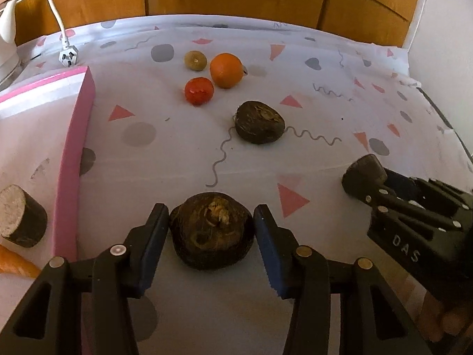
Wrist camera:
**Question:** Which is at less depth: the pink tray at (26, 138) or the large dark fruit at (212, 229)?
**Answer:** The large dark fruit is the nearer one.

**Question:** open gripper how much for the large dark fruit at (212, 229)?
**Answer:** Looks like 4.4 cm.

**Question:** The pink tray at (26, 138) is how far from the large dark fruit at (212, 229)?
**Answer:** The distance is about 20.2 cm.

